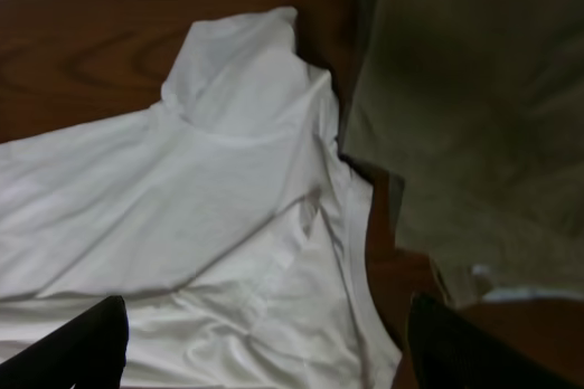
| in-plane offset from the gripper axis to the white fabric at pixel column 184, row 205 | left 3.6 inches; down 4.5 inches |
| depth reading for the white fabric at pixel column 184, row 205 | 16.1 inches |
